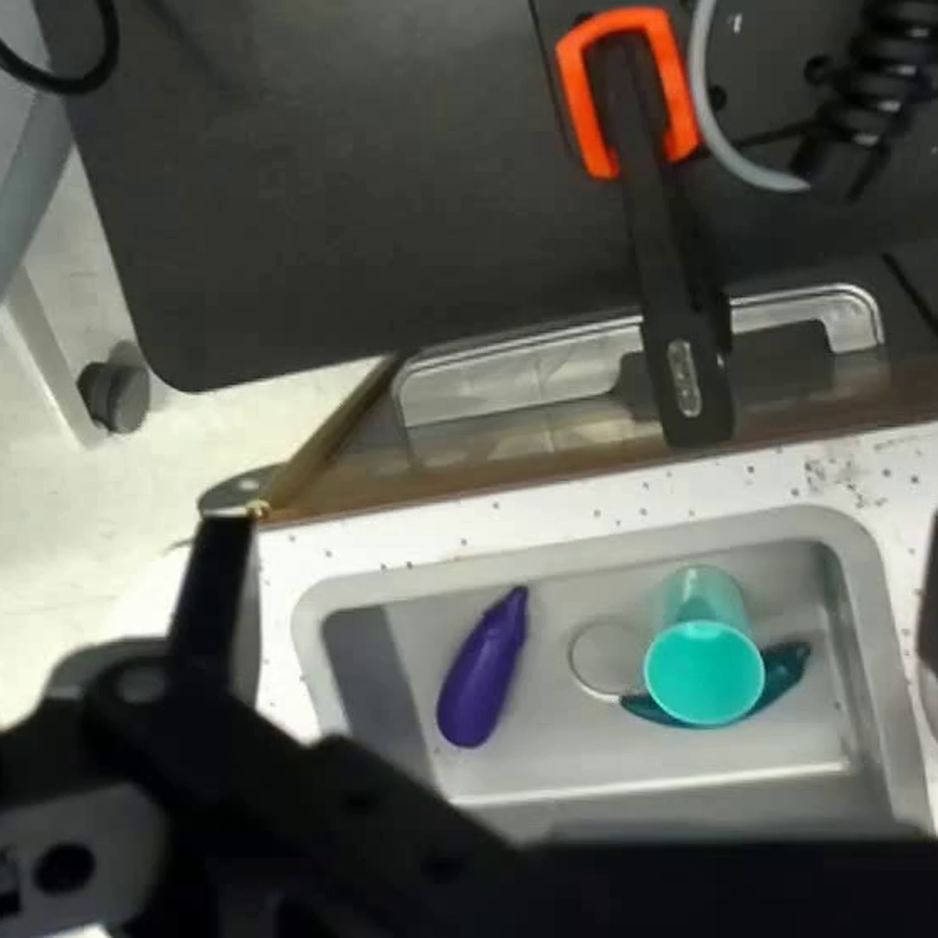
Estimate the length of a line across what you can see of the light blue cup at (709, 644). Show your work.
Actual span ≈ 4.5 cm
Opposite edges: (645, 664), (748, 633)
Span in the image = √((748 − 645)² + (664 − 633)²) = 108 px
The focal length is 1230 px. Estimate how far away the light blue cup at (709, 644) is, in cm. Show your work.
Depth = focal length × actual span / span in the image = 1230 × 4.5 / 108 = 51.2 cm
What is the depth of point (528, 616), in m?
0.62
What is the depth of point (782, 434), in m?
0.49
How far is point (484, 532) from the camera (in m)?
0.53
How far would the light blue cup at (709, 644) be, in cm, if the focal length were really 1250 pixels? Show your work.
Depth = focal length × actual span / span in the image = 1250 × 4.5 / 108 = 52.1 cm
